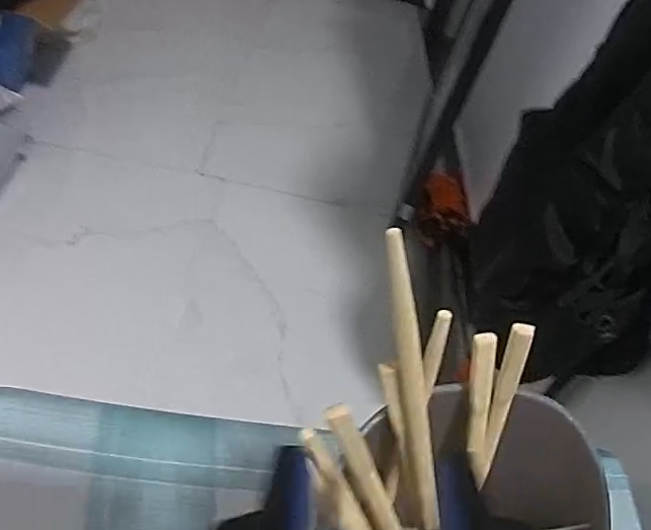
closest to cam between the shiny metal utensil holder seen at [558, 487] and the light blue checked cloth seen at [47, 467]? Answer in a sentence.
The shiny metal utensil holder is closer.
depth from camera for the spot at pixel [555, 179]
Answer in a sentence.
I'd estimate 528 mm.
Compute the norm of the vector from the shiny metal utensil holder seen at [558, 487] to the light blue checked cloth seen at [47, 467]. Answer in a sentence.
I'd say 267 mm.
